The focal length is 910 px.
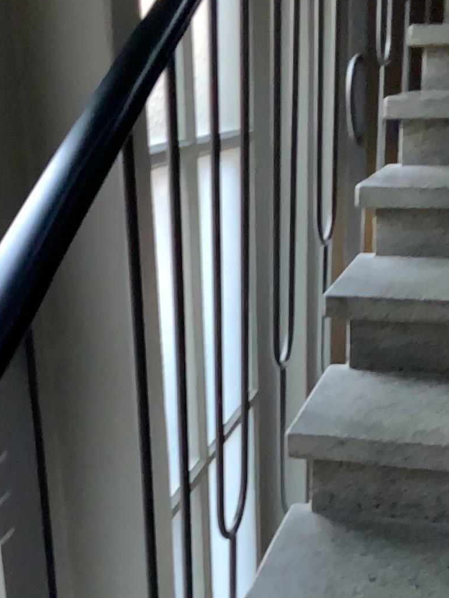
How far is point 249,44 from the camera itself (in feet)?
4.41

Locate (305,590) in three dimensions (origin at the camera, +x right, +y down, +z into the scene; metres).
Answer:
(0.12, 0.44, 1.33)

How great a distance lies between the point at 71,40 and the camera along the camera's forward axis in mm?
1404

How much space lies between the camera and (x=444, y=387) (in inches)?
68.5

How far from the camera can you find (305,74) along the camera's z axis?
170 centimetres

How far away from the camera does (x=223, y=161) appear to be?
1.23 metres

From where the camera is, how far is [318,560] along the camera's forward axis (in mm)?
1424

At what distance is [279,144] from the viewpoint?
1.52m

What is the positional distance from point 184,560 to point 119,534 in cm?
49

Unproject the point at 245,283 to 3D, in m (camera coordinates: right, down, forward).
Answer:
(0.03, -0.02, 1.44)

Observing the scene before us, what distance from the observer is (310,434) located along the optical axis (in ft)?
5.15

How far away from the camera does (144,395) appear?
1525mm

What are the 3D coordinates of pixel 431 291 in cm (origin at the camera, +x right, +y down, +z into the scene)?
(40, -1, 176)
